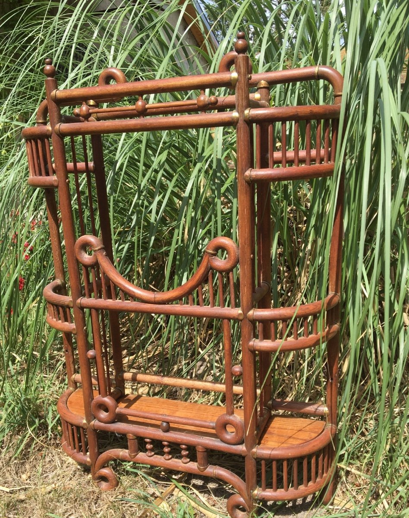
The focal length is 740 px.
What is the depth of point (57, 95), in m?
1.80
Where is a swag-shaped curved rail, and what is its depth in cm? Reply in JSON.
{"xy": [153, 295], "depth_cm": 180.8}
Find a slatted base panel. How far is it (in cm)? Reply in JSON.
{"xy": [208, 413], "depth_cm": 197.9}
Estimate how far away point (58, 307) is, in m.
2.00
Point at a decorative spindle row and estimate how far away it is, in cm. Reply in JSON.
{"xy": [295, 471], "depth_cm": 181.0}
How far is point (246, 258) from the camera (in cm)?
171.7
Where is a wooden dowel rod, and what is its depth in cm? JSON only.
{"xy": [143, 87], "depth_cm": 172.9}
